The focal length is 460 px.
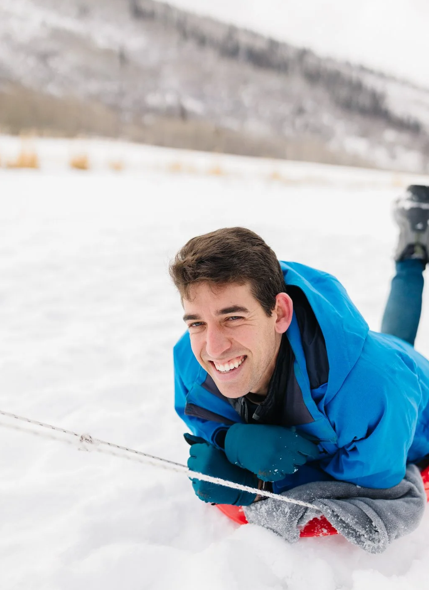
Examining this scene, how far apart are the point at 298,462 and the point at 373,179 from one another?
9843 mm

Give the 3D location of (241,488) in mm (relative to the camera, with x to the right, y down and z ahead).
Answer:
(73, 529, 1286)

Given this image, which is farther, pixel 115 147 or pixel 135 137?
pixel 135 137

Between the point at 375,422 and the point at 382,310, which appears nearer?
the point at 375,422

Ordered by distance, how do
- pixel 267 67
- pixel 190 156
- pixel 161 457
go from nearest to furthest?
pixel 161 457
pixel 190 156
pixel 267 67

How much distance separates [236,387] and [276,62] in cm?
2210

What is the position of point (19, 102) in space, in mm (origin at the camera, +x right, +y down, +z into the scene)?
(-5752, -5699, 13500)

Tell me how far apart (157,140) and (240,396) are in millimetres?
13422

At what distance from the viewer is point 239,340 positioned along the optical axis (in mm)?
1162

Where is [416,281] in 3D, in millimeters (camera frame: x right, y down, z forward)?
(937, -65, 2144)

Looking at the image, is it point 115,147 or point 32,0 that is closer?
point 115,147

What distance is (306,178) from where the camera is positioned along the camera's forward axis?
31.5ft

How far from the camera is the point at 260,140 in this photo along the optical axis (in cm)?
1521

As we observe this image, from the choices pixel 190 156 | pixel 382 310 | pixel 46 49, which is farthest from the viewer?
pixel 46 49

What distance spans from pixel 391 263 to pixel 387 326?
221 cm

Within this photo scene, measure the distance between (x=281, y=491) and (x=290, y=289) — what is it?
2.15 ft

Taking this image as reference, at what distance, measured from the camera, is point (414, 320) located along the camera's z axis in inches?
82.9

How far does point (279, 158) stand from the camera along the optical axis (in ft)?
44.9

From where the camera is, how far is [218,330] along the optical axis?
1.15 metres

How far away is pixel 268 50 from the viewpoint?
20152 millimetres

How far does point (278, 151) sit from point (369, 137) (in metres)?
5.44

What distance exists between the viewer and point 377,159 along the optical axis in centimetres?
1695

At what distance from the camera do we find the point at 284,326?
4.09 ft
